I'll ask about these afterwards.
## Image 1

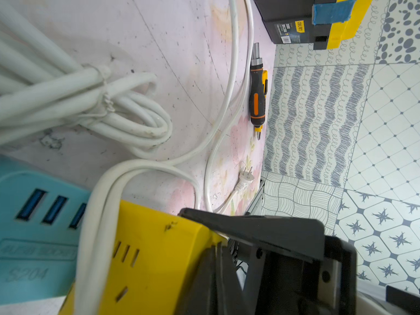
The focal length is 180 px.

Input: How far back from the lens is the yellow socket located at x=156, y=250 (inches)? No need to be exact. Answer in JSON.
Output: {"answer_in": 3}
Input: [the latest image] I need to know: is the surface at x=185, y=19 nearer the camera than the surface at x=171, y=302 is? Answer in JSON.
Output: {"answer": false}
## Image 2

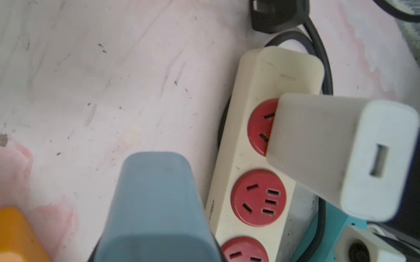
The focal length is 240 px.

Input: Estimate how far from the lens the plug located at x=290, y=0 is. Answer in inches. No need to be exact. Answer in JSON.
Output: {"answer_in": 6}
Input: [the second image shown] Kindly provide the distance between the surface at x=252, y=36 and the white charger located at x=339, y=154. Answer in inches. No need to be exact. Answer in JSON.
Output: {"answer_in": 4}
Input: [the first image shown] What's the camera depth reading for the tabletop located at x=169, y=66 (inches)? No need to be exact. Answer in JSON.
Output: {"answer_in": 7}
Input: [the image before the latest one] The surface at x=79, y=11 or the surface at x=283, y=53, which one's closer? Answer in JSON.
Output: {"answer": "surface at x=79, y=11"}
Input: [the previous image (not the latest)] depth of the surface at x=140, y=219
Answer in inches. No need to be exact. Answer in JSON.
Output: {"answer_in": 4}
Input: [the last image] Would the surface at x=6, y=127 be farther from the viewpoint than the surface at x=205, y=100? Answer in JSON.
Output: {"answer": false}
